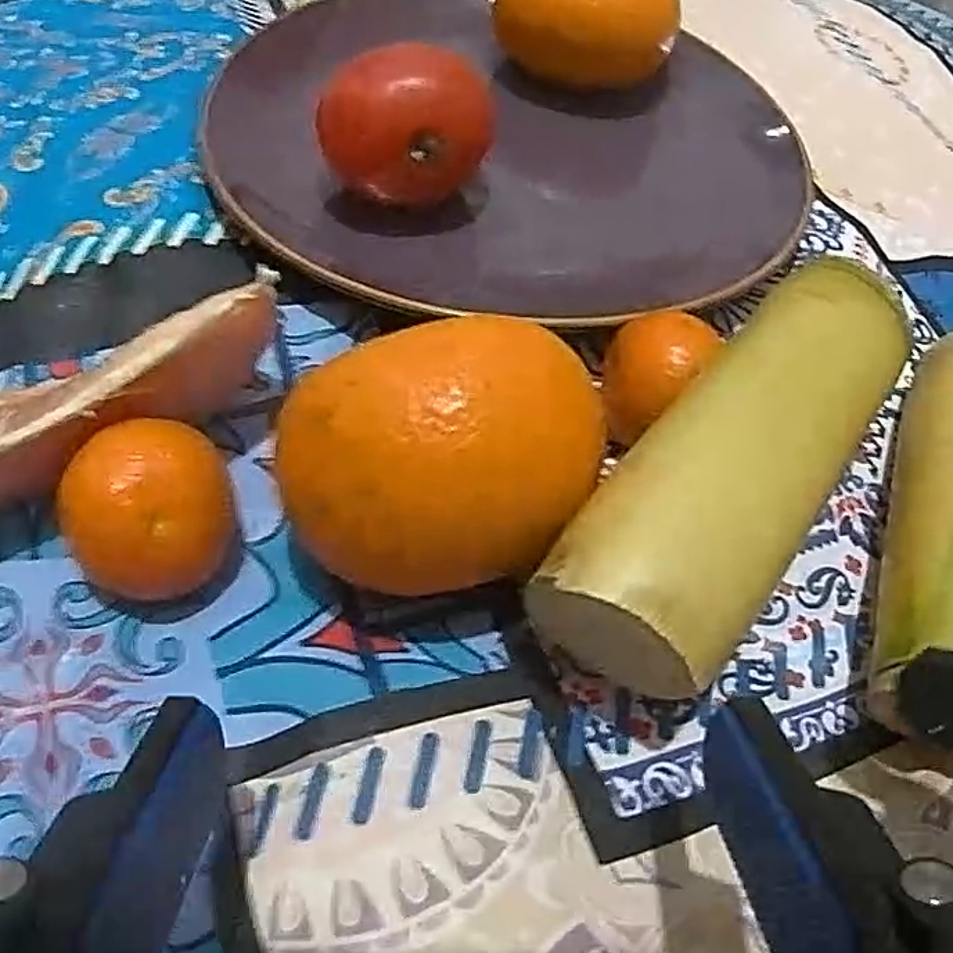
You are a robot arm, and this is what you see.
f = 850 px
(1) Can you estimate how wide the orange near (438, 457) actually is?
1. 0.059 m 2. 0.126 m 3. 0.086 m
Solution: 1. 0.059 m
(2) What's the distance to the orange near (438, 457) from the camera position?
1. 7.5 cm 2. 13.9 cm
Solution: 2. 13.9 cm
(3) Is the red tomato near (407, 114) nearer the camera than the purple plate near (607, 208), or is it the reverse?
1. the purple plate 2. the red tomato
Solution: 2. the red tomato
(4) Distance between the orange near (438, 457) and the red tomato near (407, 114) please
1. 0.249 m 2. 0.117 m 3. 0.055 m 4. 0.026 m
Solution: 2. 0.117 m
